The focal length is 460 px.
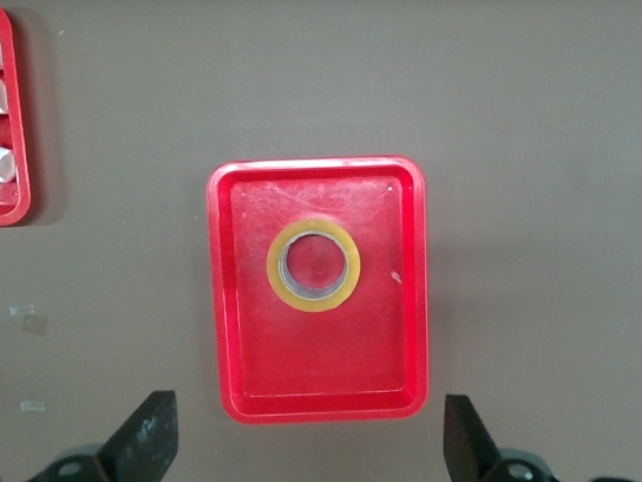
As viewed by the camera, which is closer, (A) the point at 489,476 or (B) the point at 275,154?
(A) the point at 489,476

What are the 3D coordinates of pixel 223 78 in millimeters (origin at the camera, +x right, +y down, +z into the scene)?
(-121, -203, 575)

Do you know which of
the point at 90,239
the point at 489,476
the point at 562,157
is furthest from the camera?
the point at 90,239

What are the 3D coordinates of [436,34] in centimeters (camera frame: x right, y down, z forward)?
(14.3, -25.6, 55.8)

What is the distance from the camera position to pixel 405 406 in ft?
1.91

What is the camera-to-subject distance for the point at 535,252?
22.84 inches

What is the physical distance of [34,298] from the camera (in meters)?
0.61

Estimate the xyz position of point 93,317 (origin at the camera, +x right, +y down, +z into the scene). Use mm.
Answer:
(-298, 100, 614)

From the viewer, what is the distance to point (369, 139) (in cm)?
57.5

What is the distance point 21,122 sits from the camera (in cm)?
56.7

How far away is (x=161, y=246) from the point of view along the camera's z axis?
601 mm

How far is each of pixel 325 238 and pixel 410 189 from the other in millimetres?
123

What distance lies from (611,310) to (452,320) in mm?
214

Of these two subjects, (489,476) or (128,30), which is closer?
(489,476)

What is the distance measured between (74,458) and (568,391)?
0.64 m

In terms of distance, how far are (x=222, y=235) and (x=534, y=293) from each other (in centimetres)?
40.9

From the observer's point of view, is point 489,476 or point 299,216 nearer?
point 489,476

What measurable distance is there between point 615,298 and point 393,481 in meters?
0.39

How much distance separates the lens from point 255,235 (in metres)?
0.59

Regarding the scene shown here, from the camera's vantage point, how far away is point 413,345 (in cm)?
58.6

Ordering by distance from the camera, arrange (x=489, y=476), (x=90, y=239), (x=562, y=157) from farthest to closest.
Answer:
(x=90, y=239) > (x=562, y=157) > (x=489, y=476)

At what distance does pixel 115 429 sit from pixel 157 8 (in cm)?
55.0

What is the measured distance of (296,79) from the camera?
57.1 cm
